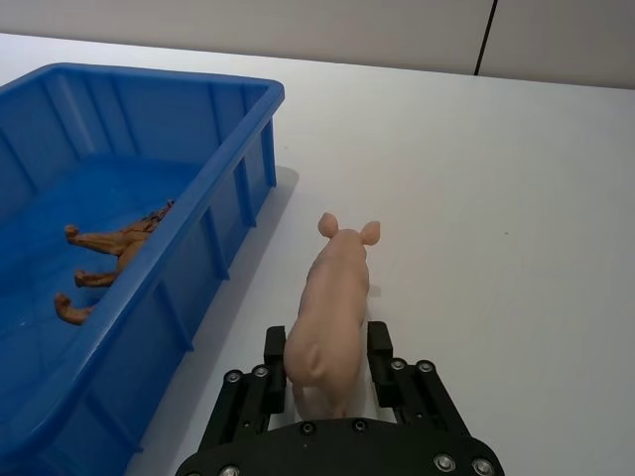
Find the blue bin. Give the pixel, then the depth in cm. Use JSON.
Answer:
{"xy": [150, 76], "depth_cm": 26.6}

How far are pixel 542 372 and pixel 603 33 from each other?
0.408 meters

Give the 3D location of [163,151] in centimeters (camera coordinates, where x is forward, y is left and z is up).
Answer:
(30.6, 12.0, 6.9)

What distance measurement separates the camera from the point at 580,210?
27.7 centimetres

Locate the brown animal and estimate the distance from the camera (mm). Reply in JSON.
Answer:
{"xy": [123, 242], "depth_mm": 205}

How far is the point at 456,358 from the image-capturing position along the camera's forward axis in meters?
0.191

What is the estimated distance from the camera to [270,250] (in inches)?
9.62

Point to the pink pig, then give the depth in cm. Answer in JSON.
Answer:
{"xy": [333, 317], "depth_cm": 15.6}

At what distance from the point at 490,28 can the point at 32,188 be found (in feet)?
1.540

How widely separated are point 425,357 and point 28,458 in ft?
0.516

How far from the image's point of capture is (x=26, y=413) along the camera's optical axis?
0.329 feet

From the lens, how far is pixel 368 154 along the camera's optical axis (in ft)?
1.087

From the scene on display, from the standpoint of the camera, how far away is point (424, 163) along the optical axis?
12.66 inches

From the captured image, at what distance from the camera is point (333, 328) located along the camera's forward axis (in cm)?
15.2

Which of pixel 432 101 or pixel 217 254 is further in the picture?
pixel 432 101

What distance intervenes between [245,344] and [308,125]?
23.7 centimetres

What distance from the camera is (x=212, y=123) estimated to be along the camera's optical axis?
28.1 cm

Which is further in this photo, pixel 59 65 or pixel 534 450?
pixel 59 65

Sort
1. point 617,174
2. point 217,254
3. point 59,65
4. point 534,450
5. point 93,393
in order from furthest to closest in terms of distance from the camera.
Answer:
1. point 617,174
2. point 59,65
3. point 217,254
4. point 534,450
5. point 93,393

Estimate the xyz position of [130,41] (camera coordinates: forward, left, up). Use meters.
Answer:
(0.535, 0.257, 0.273)
